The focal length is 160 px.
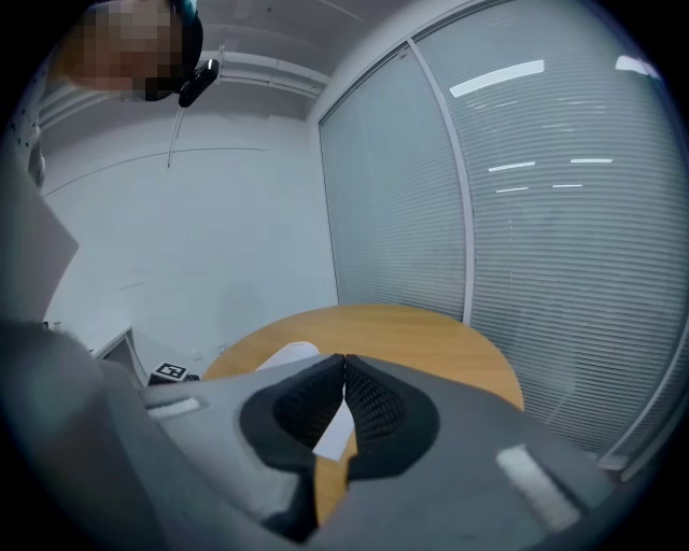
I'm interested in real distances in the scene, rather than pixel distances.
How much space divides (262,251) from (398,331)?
1286 mm

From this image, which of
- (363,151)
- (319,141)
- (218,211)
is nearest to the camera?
(363,151)

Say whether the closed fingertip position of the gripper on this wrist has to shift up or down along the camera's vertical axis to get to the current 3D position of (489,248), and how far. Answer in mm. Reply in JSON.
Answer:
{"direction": "up", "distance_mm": 167}

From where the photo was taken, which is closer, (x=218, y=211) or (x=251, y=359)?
(x=251, y=359)

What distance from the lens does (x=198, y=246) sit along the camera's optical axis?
1.046 metres

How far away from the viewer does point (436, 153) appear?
612 mm

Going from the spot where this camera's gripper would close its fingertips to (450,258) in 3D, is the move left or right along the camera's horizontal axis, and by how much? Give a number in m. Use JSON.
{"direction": "right", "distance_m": 0.500}

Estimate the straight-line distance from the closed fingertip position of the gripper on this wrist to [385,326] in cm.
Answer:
59.4

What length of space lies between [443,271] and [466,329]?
1.004ft

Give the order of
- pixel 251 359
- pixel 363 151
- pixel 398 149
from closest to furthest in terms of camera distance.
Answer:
pixel 251 359
pixel 398 149
pixel 363 151

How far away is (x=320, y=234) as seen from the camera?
5.046 feet

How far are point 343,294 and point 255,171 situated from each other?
4.710ft

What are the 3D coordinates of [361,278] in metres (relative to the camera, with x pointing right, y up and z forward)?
(0.117, -0.020, 1.226)

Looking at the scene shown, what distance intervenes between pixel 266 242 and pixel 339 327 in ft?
3.588

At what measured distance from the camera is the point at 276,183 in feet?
4.529

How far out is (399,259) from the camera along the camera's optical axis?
92.3 cm

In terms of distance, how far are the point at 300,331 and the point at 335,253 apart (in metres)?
0.898

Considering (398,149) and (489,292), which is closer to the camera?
(489,292)

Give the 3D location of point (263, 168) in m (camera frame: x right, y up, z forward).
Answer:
(-0.796, 1.035, 1.301)

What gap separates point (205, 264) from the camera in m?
1.083

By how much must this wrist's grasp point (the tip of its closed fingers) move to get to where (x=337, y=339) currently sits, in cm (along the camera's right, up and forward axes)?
(-2.5, -19.3, 49.2)

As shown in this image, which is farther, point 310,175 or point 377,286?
point 310,175

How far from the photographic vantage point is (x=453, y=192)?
0.606 meters

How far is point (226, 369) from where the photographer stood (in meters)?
0.427

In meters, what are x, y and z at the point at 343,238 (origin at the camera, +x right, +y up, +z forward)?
(-0.015, 0.306, 1.311)

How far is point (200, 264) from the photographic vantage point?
1064mm

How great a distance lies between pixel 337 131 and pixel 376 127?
47.3 centimetres
